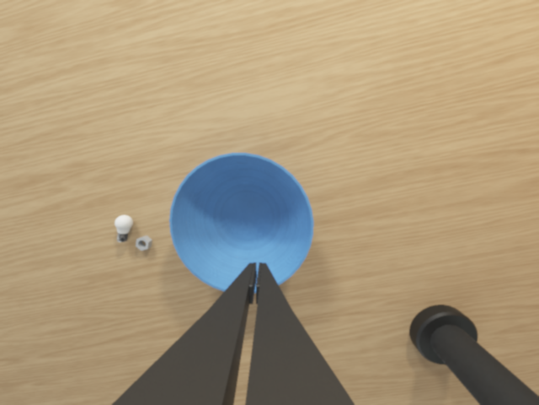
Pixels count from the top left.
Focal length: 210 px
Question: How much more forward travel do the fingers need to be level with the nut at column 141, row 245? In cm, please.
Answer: 17.2

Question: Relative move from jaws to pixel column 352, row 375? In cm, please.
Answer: 14.7 right; 27.0 down; 16.7 forward

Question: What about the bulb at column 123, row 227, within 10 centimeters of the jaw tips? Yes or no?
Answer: no

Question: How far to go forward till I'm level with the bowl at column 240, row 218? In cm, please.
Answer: 16.8

